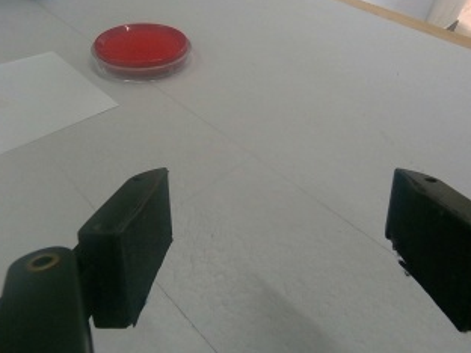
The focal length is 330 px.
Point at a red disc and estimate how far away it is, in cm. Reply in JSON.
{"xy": [136, 46], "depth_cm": 27.0}
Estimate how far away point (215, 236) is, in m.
0.163
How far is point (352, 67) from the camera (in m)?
0.298
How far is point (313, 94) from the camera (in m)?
0.262
